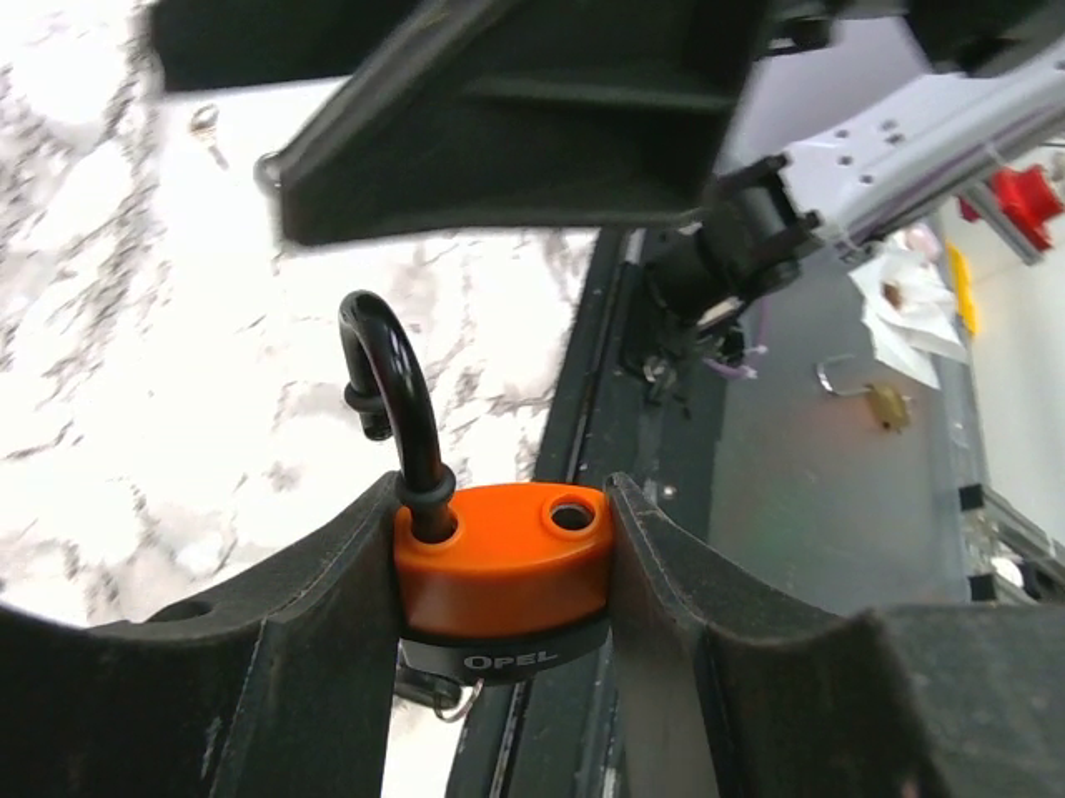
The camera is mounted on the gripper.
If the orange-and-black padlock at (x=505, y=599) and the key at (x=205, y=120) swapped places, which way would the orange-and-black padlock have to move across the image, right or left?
left
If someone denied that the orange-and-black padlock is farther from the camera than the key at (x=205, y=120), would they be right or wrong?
right
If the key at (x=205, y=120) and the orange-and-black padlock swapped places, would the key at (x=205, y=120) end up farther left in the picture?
no
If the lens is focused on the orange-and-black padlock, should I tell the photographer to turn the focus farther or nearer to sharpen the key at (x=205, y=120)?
farther
